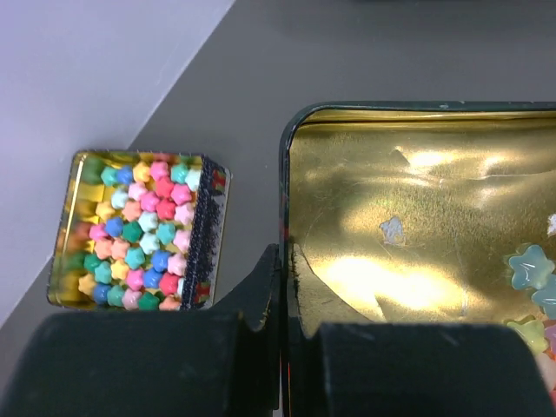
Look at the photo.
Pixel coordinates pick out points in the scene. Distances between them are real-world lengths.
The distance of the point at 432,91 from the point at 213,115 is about 9.1 inches.
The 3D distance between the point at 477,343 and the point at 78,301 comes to 17.2 inches.
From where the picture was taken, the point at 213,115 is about 15.3 inches away.
